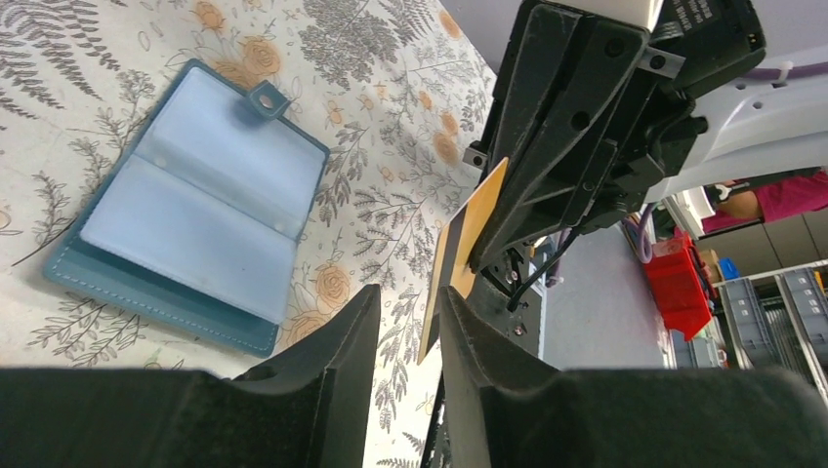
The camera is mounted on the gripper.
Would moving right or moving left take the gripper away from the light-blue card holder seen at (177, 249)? right
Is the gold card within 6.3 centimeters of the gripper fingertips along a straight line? yes
